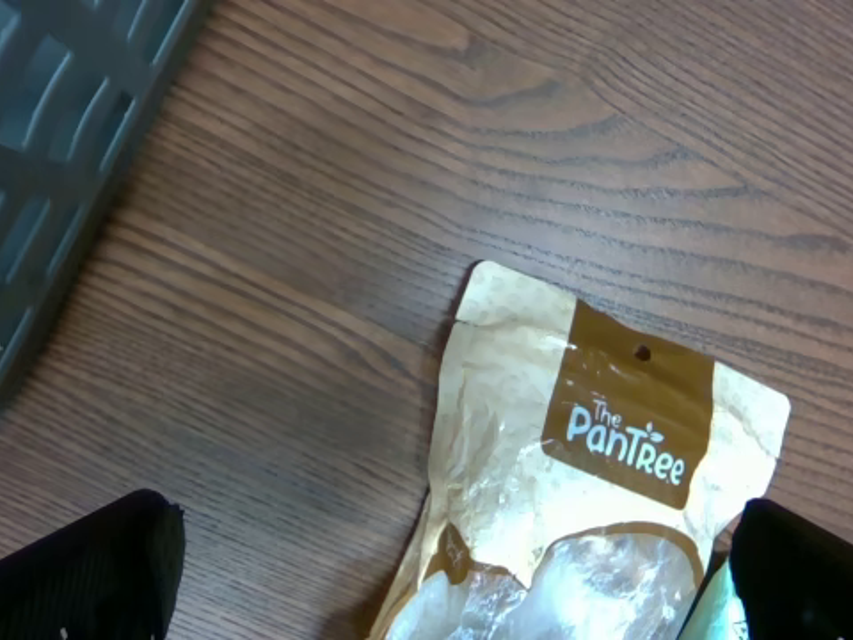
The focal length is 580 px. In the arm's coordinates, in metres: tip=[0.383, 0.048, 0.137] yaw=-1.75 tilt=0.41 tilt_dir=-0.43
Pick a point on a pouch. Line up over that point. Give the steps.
Pouch: at (592, 480)
Spot straight below the gripper: (409, 383)
Offset right in the image: about 0.067 m
Offset up in the image: about -0.031 m
Image right, in the arm's axes = (cos(yaw), sin(yaw)) = (cos(-1.75), sin(-1.75)) = (-0.178, -0.984)
Image up, in the arm's axes = (-sin(yaw), cos(yaw)) = (0.984, -0.178)
Move = offset right * image right + offset up * image up = 0.067 * (-0.178, -0.984) + (-0.031) * (0.984, -0.178) = (-0.042, -0.060) m
Goal = tip + move = (0.383, 0.048) + (-0.042, -0.060) = (0.341, -0.012) m
Length of the move = sqrt((-0.042)^2 + (-0.060)^2) = 0.073 m
Lined up to begin with (within 0.02 m)? 0.073 >= 0.02, so no
